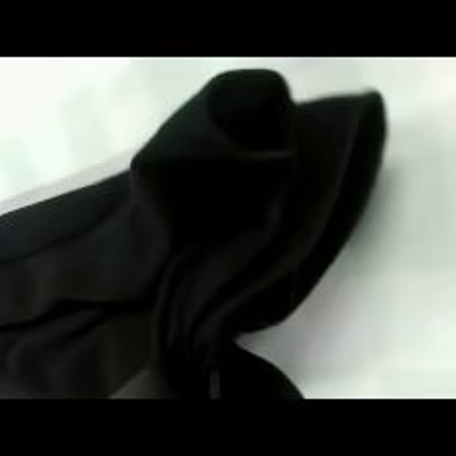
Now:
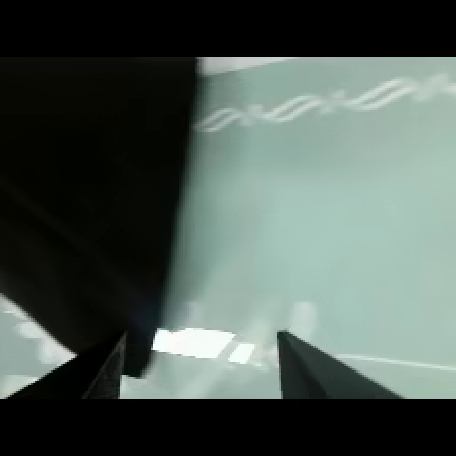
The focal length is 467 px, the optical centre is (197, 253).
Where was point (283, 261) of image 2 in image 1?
out of view
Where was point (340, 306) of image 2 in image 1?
out of view
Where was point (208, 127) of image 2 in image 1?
out of view
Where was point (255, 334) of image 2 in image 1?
out of view
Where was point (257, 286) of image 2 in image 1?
out of view
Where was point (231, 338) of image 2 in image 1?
out of view
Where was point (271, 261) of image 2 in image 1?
out of view
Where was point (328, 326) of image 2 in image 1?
out of view
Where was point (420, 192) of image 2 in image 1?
out of view
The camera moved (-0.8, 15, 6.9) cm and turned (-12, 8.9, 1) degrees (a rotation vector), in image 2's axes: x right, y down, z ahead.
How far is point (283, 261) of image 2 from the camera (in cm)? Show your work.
Match in image 1: out of view, so can't triangulate
Depth ≈ 22.1 cm
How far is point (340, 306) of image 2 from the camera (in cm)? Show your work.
Match in image 1: out of view, so can't triangulate
Depth ≈ 21.5 cm
